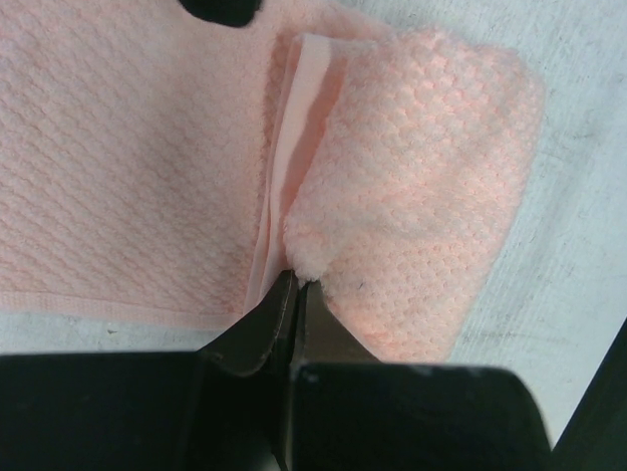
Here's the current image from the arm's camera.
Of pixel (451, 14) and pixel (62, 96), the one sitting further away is pixel (451, 14).
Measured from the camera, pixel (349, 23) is 13.7cm away.
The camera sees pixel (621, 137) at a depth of 18.8cm.
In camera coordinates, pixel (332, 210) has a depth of 13.2cm.
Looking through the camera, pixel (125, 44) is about 12.1cm away.
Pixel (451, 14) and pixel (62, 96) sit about 13.9cm from each other.
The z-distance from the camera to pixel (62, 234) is 13.2cm.
